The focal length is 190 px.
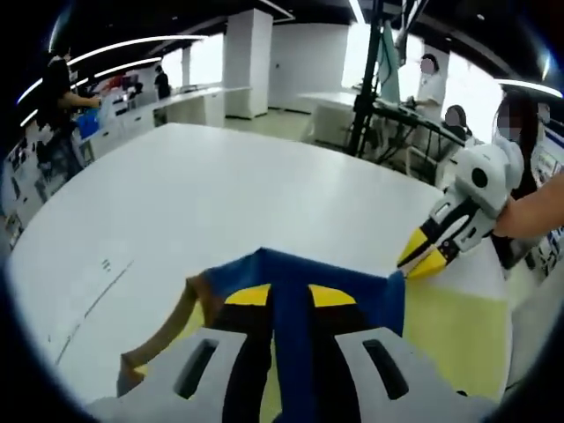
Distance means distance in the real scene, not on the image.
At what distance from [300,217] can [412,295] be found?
17.4 cm

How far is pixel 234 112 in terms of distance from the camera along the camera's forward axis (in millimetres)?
3459

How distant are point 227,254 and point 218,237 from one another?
2.8 cm

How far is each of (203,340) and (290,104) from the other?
4817 millimetres

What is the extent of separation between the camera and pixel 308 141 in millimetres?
2235

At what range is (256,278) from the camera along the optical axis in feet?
0.556

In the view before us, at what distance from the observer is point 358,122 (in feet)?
1.761

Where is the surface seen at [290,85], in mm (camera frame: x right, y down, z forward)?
(17, -2970, 3800)

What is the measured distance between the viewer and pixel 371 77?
0.438 metres

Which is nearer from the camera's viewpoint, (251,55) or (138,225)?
(138,225)

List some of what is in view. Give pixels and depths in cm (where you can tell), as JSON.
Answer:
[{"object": "template", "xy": [449, 326]}, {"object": "garment", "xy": [345, 272], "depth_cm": 17.3}]

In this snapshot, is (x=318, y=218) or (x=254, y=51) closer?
(x=318, y=218)

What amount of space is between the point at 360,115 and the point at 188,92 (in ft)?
12.188

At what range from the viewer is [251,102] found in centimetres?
336.8

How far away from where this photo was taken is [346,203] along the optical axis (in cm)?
28.2

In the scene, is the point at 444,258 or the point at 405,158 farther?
the point at 405,158

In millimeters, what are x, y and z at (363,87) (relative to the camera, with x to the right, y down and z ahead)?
(233, -381, 467)

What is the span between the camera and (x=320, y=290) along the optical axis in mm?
101
